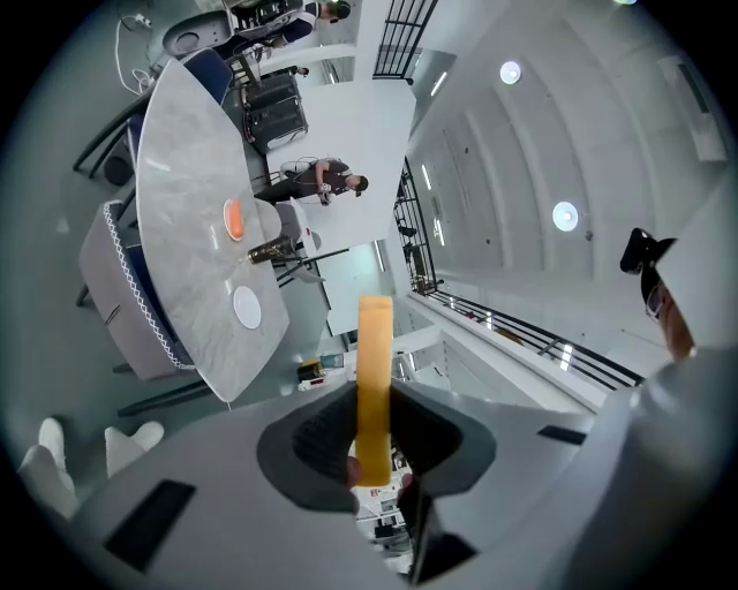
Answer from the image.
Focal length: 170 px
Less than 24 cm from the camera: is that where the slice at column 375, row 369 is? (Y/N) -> Y
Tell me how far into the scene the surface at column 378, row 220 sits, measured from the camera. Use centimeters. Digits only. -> 321
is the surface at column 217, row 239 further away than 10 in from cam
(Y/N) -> Y
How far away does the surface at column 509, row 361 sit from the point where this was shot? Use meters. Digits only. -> 1.63
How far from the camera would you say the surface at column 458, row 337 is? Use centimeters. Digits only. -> 240
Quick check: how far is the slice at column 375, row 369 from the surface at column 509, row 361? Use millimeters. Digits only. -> 2334
